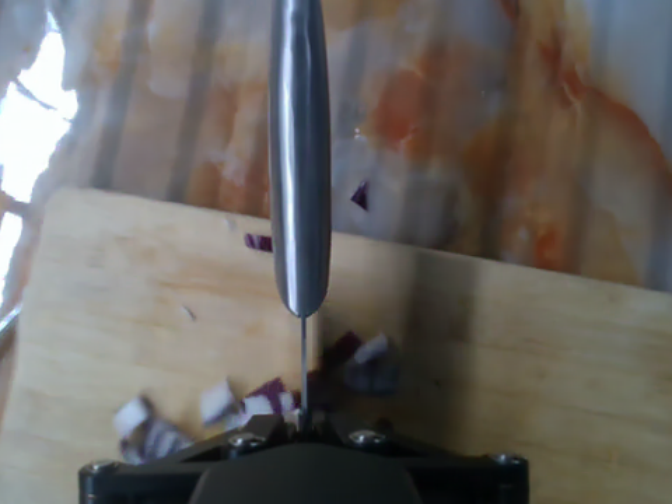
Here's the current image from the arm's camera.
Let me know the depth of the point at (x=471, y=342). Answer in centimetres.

The camera is 29 centimetres from the point at (x=471, y=342).

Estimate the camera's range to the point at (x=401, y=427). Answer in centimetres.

That's 28 centimetres.

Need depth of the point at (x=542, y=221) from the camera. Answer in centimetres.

Depth: 31 centimetres.

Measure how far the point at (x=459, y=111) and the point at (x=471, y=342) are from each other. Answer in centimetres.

It comes to 12 centimetres.

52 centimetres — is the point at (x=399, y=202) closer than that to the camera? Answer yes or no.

Yes

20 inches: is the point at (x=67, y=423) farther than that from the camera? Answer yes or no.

No

